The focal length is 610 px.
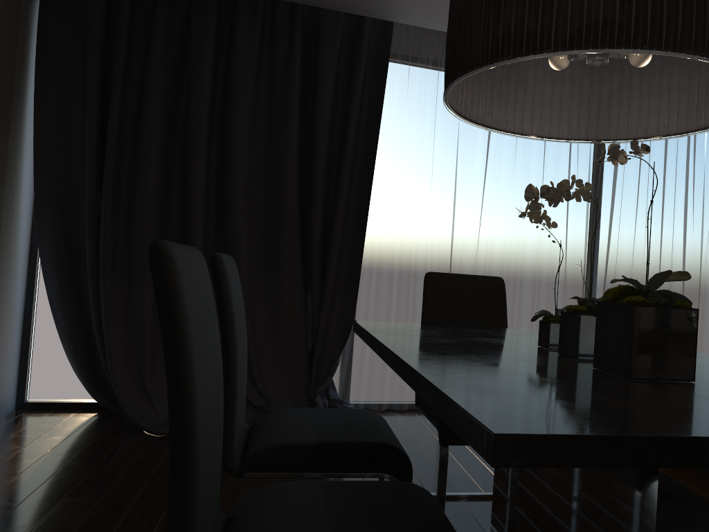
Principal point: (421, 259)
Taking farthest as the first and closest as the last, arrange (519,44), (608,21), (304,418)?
(304,418) → (519,44) → (608,21)

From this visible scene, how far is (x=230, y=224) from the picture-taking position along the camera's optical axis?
12.1ft

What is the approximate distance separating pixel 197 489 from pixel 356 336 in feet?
10.7

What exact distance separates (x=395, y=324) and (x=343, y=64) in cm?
239

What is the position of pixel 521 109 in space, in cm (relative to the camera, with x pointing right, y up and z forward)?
(28, 42, 170)

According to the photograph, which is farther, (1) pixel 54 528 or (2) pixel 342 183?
(2) pixel 342 183

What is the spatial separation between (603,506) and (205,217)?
303 centimetres

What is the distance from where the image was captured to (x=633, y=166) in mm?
4816

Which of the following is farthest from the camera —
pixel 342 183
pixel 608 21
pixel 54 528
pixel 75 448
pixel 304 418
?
pixel 342 183

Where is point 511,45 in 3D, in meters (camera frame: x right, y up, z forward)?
(0.19, 0.46, 1.31)

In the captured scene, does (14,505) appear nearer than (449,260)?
Yes

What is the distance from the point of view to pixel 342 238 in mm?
3995

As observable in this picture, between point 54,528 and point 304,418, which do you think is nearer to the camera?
point 304,418

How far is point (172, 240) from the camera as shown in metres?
3.63

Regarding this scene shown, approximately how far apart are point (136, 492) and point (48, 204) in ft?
6.24

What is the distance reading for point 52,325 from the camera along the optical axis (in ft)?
12.1

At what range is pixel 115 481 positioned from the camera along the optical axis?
8.31 feet

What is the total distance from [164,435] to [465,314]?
182 centimetres

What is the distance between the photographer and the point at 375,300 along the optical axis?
4220 mm

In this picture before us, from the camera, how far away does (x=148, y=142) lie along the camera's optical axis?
351cm

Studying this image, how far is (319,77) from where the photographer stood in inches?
152

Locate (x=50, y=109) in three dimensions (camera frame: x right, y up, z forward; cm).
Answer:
(-212, 86, 349)

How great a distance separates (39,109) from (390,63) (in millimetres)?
2167
